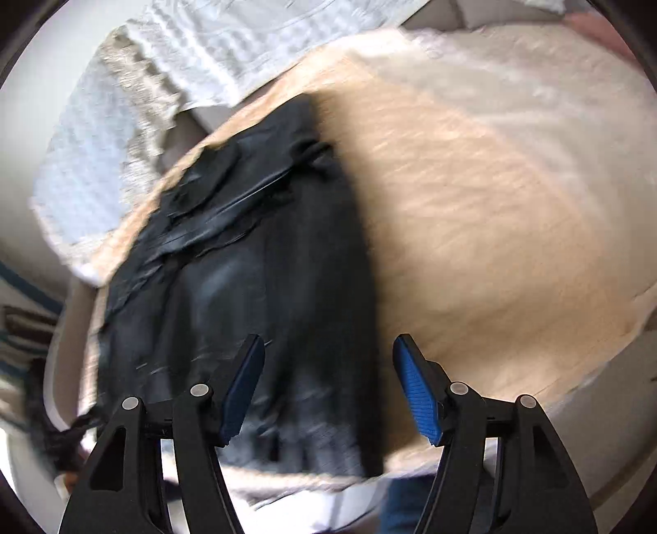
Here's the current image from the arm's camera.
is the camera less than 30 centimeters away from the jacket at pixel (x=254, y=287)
yes

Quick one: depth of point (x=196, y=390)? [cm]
6.9 centimeters

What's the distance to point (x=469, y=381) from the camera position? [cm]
9.9 centimeters

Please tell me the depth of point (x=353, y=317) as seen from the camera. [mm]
131 millimeters

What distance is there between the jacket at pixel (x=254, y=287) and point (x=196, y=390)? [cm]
12.3 centimeters

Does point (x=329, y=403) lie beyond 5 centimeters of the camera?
yes

